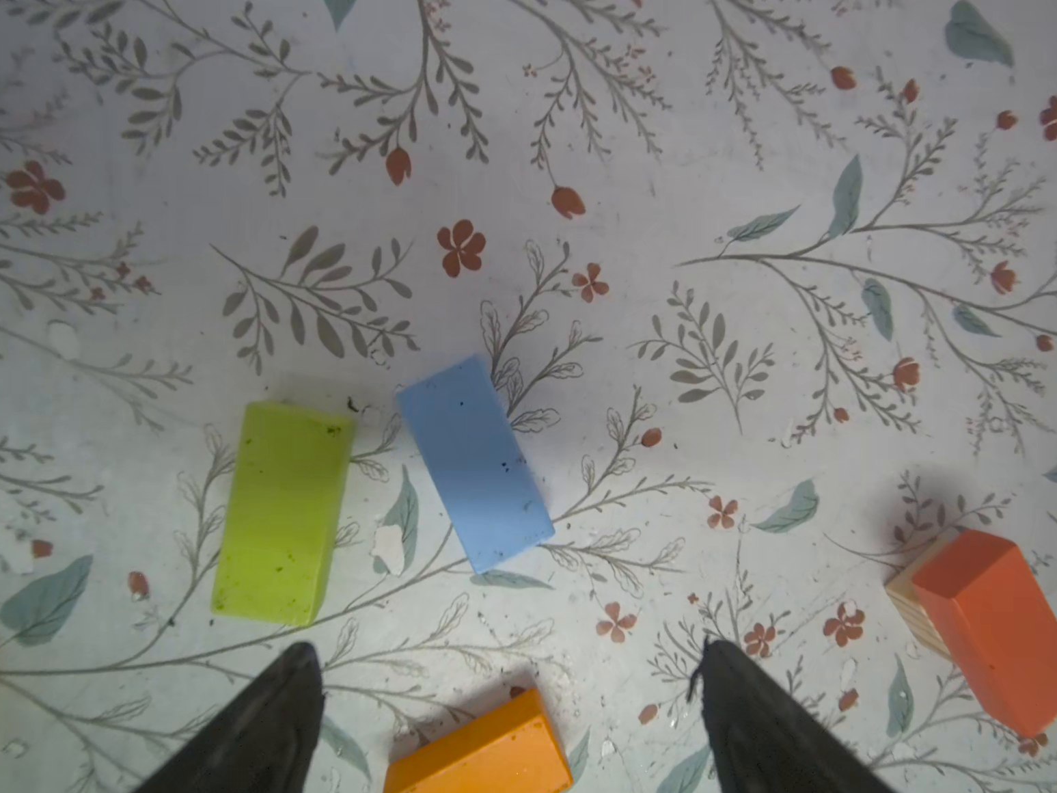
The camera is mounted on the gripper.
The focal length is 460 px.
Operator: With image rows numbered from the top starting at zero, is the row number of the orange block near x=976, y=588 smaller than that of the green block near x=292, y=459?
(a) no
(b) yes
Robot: (a)
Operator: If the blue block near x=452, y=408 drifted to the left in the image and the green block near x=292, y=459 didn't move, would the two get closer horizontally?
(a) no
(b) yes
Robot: (b)
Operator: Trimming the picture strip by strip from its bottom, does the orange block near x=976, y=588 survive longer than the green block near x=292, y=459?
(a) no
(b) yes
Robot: (a)
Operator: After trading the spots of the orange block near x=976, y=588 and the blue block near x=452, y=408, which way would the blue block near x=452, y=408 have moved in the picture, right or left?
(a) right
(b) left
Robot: (a)
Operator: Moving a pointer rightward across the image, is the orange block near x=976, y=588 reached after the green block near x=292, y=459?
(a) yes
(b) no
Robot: (a)
